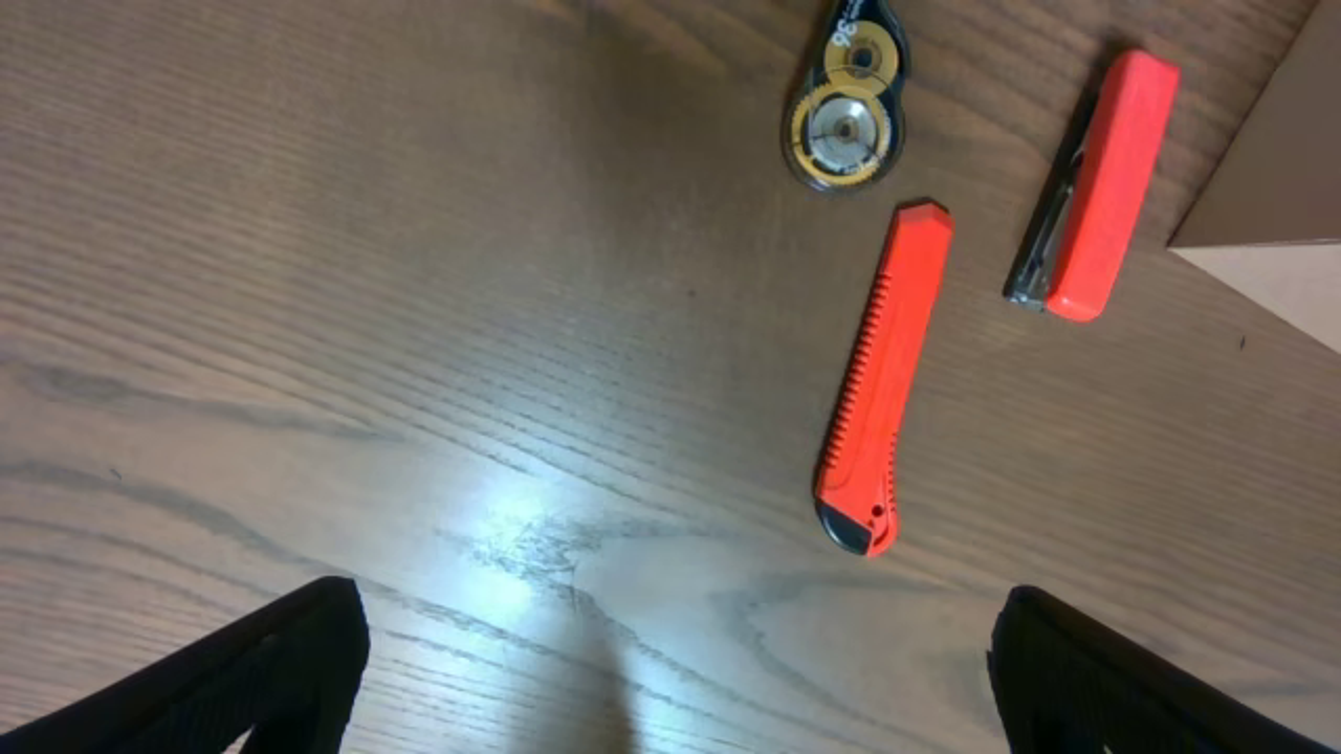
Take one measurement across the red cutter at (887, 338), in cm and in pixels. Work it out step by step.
Actual size ≈ 14.5 cm
Endpoints: (849, 550), (912, 206)
Size in the image = √((912 - 849)² + (550 - 206)²) = 350 px
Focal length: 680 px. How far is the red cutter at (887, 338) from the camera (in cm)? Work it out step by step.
Depth = focal length × actual size / size in the image = 680 × 14.5 / 350 = 28.2 cm
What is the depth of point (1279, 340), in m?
0.300
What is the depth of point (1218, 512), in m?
0.311
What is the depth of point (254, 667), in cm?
7.2
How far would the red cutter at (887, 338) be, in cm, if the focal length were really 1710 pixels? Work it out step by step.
Depth = focal length × actual size / size in the image = 1710 × 14.5 / 350 = 70.8 cm
